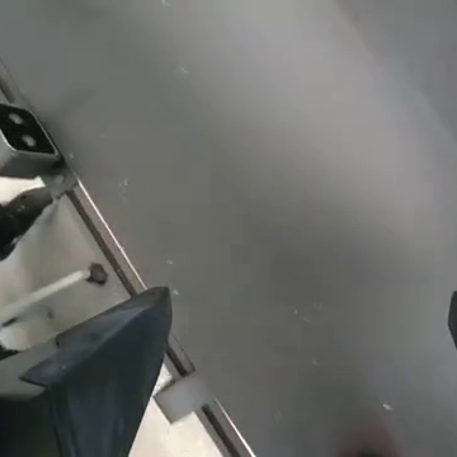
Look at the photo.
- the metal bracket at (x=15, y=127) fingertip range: 10.6 in
